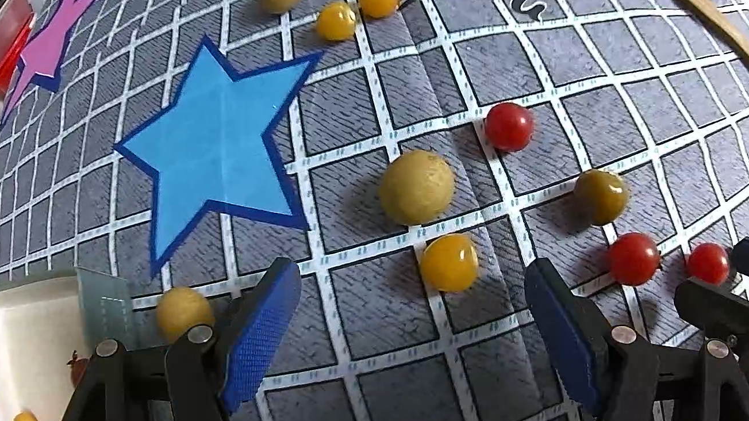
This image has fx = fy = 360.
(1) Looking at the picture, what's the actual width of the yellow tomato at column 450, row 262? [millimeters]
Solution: 20
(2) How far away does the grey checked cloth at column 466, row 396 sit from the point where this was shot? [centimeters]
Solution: 11.0
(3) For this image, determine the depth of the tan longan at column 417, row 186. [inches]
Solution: 4.6
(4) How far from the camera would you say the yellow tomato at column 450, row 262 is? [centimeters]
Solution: 11.3
